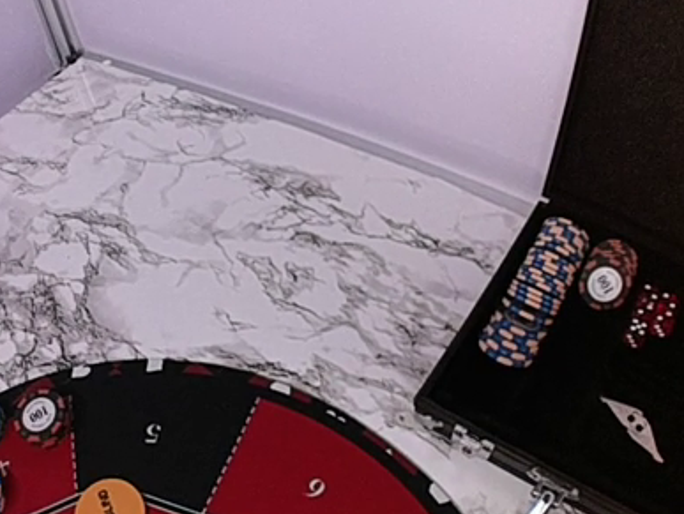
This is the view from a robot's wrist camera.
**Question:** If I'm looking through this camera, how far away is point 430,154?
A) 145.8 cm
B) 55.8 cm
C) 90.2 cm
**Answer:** B

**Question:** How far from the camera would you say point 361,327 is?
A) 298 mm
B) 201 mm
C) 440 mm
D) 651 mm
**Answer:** C

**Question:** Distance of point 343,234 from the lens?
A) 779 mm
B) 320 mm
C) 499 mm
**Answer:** C

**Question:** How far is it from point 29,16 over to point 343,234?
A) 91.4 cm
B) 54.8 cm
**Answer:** B

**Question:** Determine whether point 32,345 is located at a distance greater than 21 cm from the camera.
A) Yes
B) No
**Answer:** A

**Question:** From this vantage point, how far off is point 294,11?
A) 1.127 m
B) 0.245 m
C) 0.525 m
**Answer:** C

